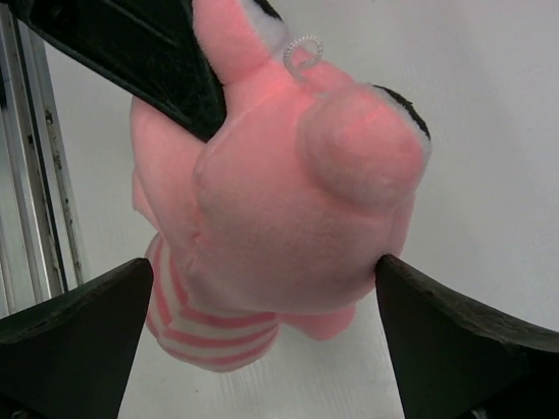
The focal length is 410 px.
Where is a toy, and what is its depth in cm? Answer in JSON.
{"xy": [275, 215], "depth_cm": 12.9}
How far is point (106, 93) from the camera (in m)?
0.41
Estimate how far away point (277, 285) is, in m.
0.14
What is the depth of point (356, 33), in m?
0.38
